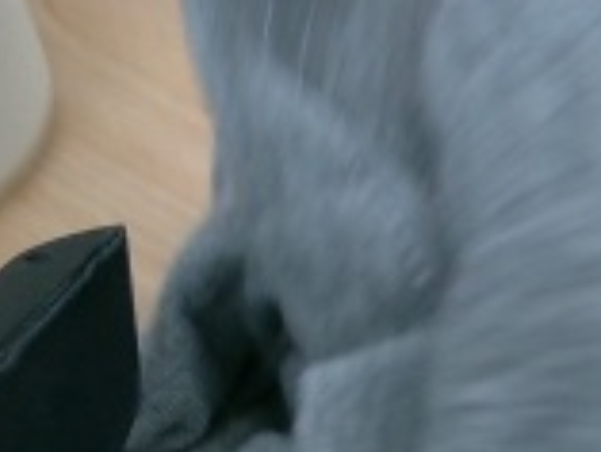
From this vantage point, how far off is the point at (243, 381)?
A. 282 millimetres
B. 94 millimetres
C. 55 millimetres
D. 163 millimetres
D
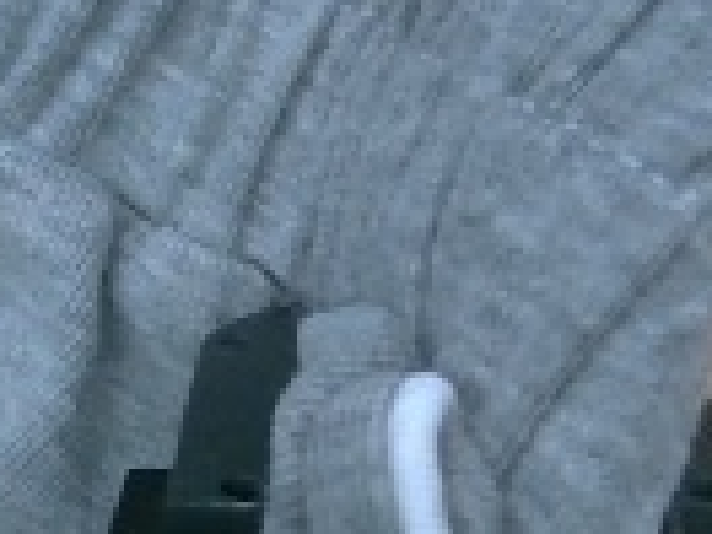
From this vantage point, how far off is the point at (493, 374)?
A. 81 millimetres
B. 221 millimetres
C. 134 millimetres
A
